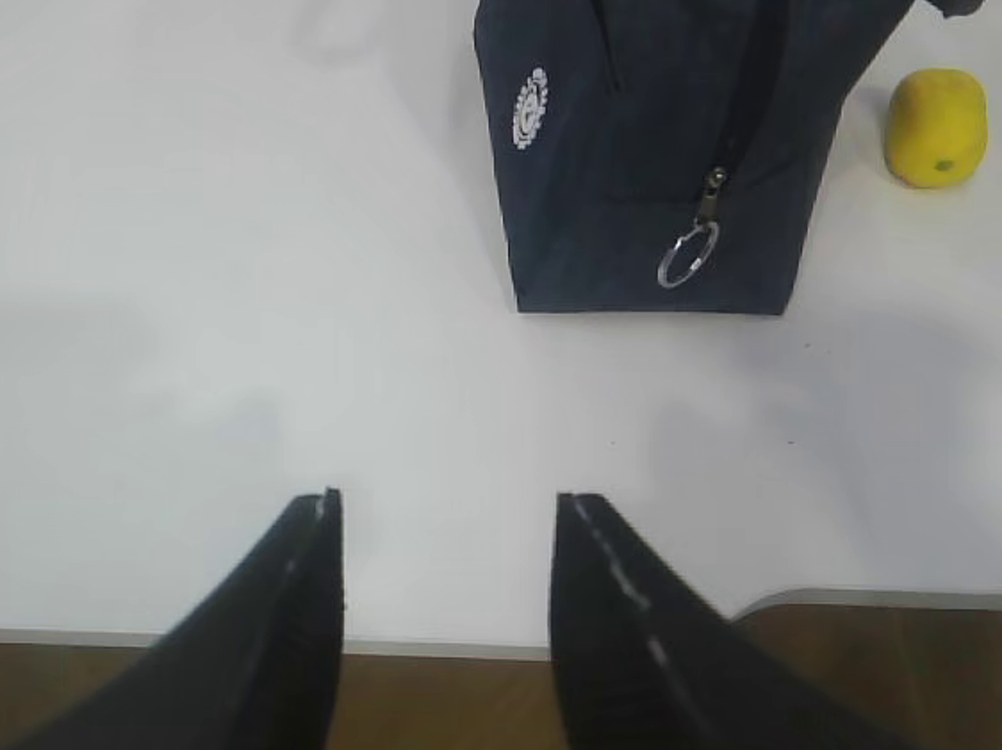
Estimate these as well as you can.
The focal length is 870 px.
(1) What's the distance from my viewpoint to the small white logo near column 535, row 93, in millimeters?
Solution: Close to 410 mm.
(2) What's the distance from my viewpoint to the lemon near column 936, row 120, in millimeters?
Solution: Close to 449 mm.
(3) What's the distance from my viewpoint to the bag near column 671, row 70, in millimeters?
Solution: Close to 325 mm.
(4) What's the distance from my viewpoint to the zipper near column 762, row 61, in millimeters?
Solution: Close to 322 mm.
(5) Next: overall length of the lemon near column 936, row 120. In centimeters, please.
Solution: Around 6.4 cm, longest side.
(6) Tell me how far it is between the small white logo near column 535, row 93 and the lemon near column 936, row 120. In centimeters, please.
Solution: Roughly 21.1 cm in a straight line.
